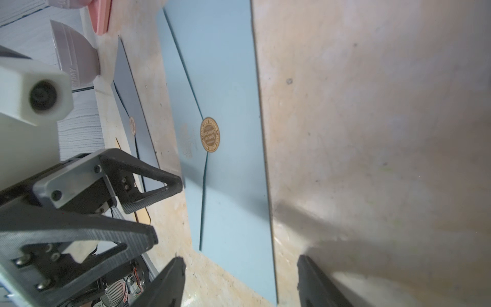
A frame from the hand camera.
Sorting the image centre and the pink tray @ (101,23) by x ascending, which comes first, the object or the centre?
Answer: the object
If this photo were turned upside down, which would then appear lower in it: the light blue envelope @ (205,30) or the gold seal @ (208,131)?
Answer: the light blue envelope
